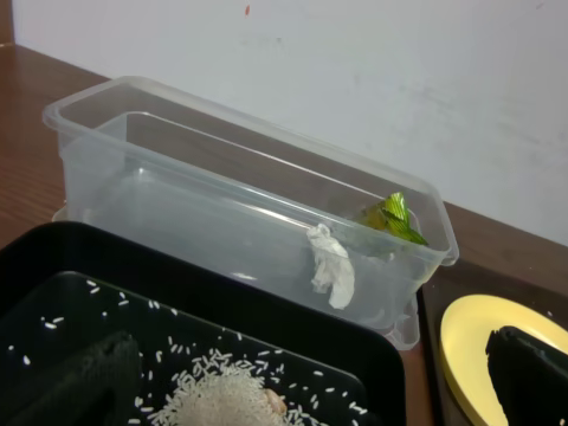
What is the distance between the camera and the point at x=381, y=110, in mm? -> About 551 millimeters from the camera.
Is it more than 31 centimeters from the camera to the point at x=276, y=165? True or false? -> True
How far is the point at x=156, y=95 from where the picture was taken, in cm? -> Depth: 37.5 centimeters.
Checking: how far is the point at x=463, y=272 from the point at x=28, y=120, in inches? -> My estimate is 20.9 inches.
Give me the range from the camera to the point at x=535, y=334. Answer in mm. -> It's about 368 millimeters away.
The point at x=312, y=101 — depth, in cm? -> It's roughly 56.5 centimeters from the lens.
